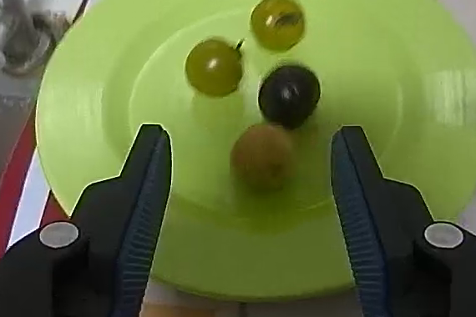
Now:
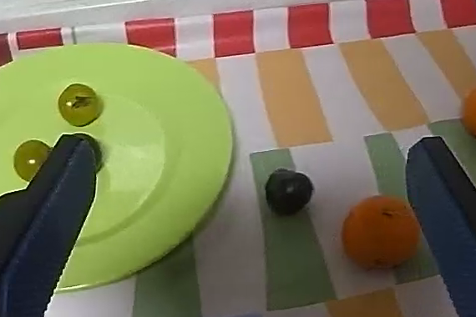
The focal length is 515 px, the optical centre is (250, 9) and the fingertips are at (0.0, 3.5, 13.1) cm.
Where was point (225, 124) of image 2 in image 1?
out of view
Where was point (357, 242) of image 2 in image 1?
out of view
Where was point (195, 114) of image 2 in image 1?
[437, 46]
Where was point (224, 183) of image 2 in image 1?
out of view
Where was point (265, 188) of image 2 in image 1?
out of view
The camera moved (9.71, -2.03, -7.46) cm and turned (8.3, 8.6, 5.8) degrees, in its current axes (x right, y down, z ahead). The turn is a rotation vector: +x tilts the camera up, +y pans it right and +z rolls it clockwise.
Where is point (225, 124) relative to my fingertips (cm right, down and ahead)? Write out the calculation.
In image 1: out of view, so can't triangulate
Depth by eye ≈ 32.5 cm
Right of the camera = (x - centre x) · depth / focal length = (225 - 250) · 32.5 / 515 = -1.6 cm
Down from the camera = (y - centre y) · depth / focal length = (124 - 9) · 32.5 / 515 = 7.3 cm
From the fingertips = (right, down, depth) - fingertips = (-1.6, 7.3, 32.5) - (0.0, 3.5, 13.1) = (-1.6, 3.8, 19.4) cm
Would closing now pinch that exact spot? no
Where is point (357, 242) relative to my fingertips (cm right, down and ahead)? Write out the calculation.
In image 1: out of view, so can't triangulate
Depth by eye ≈ 24.1 cm
Right of the camera ≈ 5.5 cm
Down from the camera ≈ 11.9 cm
From the fingertips = (right, down, depth) - fingertips = (5.5, 11.9, 24.1) - (0.0, 3.5, 13.1) = (5.5, 8.4, 11.0) cm
Would closing now pinch that exact spot? no
